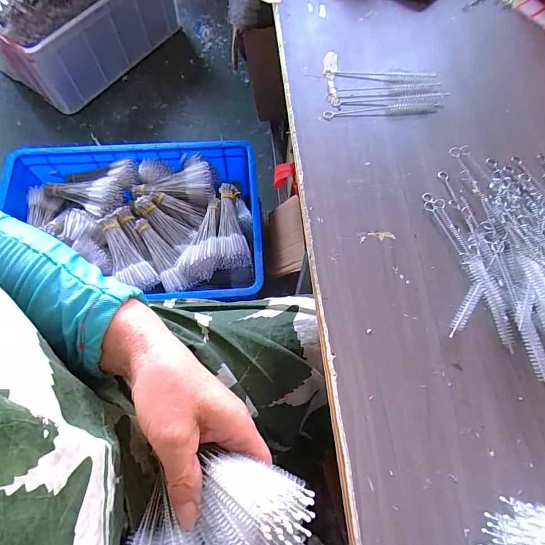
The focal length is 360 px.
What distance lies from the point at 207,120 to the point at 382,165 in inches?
39.47

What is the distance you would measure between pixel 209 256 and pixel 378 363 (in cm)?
54.2

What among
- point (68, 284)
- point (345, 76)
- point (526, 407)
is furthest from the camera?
point (345, 76)

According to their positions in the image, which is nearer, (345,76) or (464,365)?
(464,365)

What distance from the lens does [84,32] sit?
1.192 m

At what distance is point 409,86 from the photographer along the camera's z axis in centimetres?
38.6

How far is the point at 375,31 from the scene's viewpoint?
0.426 m

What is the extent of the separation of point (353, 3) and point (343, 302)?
0.378 m

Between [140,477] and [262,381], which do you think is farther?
[262,381]

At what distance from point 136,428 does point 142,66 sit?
140.2 centimetres

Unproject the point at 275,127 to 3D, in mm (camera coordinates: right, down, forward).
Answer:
(8, -465, 1139)

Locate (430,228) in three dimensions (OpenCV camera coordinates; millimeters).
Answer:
(150, -42, 339)

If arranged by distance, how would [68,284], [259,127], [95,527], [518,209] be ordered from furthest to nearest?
[259,127] > [518,209] > [68,284] > [95,527]

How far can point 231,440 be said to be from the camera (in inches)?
9.27

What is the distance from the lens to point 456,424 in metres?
0.278

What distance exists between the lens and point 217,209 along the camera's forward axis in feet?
2.794

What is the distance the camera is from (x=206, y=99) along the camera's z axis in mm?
1254

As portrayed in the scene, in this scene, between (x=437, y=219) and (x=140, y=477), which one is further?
(x=437, y=219)

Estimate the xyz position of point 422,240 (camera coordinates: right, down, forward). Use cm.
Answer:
(14.1, -3.0, 33.3)

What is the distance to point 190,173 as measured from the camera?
2.858 feet

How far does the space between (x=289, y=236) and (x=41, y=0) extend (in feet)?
3.567

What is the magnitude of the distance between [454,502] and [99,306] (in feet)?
0.955

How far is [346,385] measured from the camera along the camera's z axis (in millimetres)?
285
